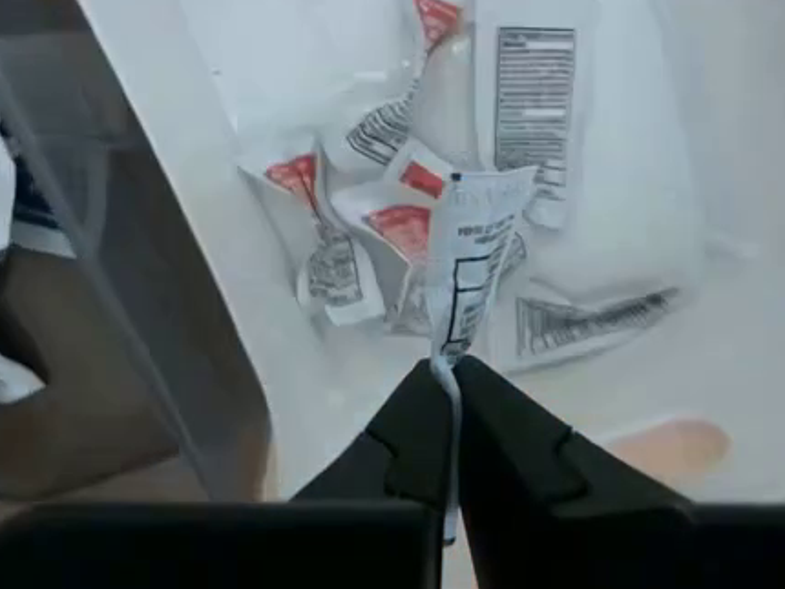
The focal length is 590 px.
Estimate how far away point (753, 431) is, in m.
0.126
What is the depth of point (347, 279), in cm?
17.6
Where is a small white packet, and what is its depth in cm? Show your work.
Pixel: (535, 19)
Opposite edges: (475, 101), (588, 109)
Span in pixels = √((588 − 475)² + (109 − 101)²) = 113 px
Physical span ≈ 3.2 cm
Distance = focal length × physical span / span in pixels = 590 × 3.2 / 113 = 16.7 cm
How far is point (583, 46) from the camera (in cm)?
16.3
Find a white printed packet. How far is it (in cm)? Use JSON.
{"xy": [336, 285], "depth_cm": 17.7}
